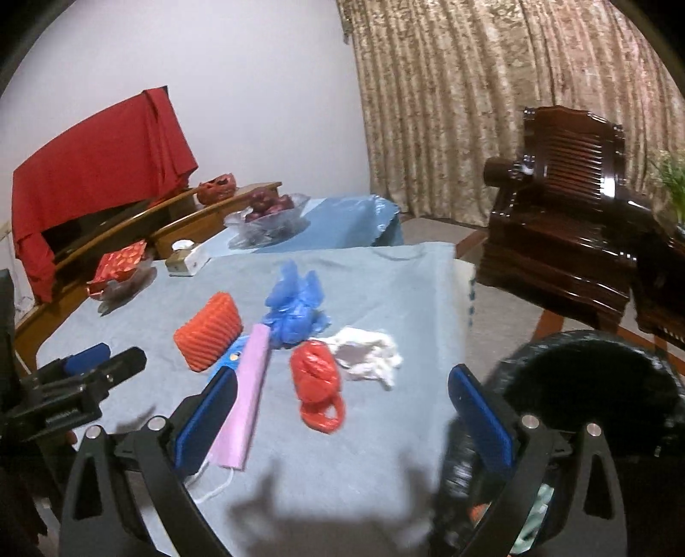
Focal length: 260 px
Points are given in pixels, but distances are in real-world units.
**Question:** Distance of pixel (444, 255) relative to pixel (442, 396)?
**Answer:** About 25.7 cm

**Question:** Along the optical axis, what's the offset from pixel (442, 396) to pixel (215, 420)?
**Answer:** About -12.7 cm

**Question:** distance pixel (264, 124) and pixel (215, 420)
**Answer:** About 208.7 cm

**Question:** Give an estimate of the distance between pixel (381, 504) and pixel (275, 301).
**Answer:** About 25.9 cm

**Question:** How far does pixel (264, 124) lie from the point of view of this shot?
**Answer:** About 161.7 cm

